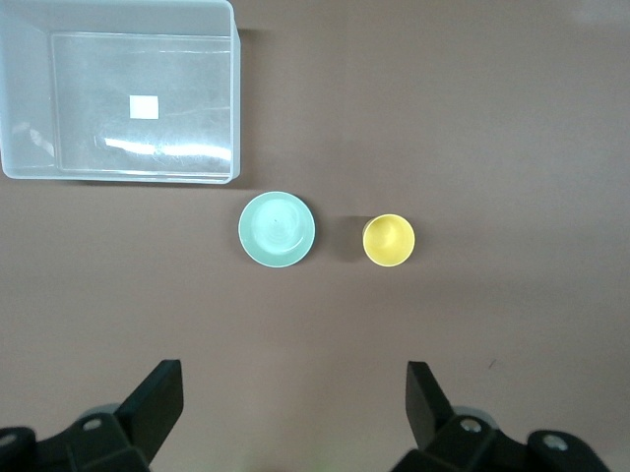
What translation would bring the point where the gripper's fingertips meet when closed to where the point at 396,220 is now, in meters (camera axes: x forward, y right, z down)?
(0.435, 0.133, -0.093)

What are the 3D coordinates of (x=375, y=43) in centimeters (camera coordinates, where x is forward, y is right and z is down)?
(59.7, 9.0, -31.0)

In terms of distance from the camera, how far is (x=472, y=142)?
620 mm

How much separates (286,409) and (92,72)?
652 mm

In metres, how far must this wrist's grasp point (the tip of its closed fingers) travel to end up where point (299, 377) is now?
0.543

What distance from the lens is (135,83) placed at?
601mm

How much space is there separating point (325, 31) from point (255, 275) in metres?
0.409

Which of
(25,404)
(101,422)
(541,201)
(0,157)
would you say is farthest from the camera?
(25,404)

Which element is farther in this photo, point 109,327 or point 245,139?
point 109,327

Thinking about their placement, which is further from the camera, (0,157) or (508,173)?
(508,173)

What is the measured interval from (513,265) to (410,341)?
0.219m

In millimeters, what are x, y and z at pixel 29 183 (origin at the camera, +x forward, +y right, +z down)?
(621, -475, -94)

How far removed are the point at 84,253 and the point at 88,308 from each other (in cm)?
9.7

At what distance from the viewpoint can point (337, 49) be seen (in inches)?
23.55

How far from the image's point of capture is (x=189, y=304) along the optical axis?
65.5cm

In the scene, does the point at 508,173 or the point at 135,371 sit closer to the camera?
the point at 508,173

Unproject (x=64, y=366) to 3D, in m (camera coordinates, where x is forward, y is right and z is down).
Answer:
(0.669, -0.449, 0.223)

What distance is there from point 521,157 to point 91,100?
2.309 feet

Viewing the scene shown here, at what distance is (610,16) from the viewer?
596mm

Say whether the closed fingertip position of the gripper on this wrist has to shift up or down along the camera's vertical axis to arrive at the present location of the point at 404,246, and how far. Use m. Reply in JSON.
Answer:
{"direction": "up", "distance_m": 0.053}

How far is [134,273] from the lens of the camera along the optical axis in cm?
64.6

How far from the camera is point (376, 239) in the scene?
629 millimetres

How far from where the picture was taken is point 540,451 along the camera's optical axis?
93mm

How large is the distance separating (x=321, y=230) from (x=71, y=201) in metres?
0.417

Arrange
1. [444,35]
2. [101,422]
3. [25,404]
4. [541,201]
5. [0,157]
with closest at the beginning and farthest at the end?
[101,422] < [0,157] < [444,35] < [541,201] < [25,404]

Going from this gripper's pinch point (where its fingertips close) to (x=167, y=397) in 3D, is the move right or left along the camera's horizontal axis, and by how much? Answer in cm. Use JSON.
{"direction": "left", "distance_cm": 4.4}

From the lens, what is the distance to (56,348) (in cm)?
66.4
